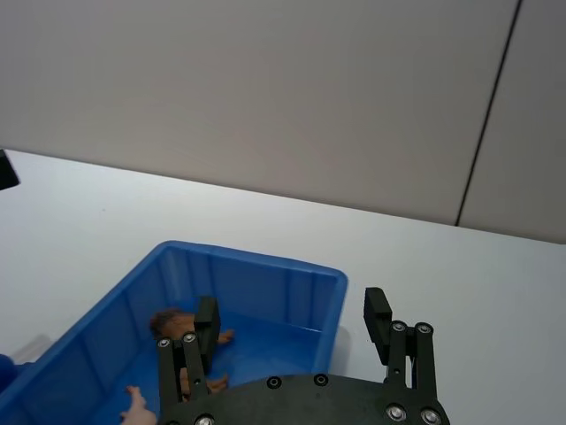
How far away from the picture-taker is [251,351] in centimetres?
30.7

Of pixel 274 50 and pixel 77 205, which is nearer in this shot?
pixel 274 50

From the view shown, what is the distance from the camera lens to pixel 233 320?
335 mm

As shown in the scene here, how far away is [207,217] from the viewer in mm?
508

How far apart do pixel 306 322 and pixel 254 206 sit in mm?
248

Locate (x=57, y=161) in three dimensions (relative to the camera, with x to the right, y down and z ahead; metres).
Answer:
(-0.434, -0.100, 0.670)

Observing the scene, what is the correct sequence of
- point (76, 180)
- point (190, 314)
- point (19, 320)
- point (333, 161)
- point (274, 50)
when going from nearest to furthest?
point (190, 314), point (19, 320), point (274, 50), point (333, 161), point (76, 180)

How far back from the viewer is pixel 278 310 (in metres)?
0.325

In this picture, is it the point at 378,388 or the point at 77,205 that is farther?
the point at 77,205

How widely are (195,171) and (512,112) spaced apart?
470 millimetres

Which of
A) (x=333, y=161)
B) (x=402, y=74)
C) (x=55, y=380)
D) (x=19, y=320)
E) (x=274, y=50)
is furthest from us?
(x=333, y=161)

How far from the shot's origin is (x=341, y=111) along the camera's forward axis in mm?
478

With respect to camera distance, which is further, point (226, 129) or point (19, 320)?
point (226, 129)

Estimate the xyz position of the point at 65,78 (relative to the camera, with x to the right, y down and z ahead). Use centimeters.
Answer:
(-38.1, -23.7, 60.7)

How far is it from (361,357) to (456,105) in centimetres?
32.1

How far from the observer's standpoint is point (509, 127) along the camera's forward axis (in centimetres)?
41.8

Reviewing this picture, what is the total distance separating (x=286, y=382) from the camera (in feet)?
0.339

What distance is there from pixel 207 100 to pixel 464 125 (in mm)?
365

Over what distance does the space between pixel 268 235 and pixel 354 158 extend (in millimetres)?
168

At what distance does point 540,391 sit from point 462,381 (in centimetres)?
6.0

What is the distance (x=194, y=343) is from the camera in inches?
5.45

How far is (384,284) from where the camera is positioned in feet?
1.270

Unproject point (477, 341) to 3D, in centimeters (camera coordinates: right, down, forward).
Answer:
(18.2, 12.0, 32.2)
